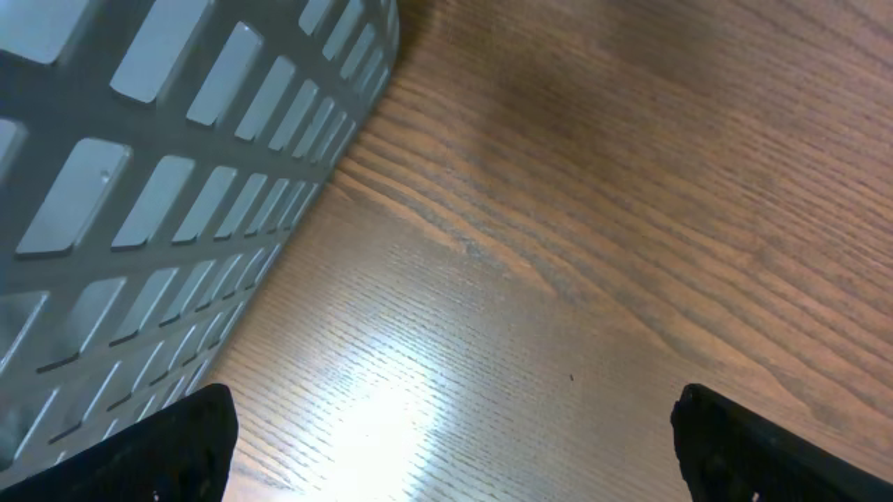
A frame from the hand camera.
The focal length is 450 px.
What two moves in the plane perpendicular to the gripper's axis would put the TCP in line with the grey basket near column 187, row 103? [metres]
Move 0.060 metres to the left and 0.057 metres up.
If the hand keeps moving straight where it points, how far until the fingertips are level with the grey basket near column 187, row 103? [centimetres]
3.8 centimetres or so.
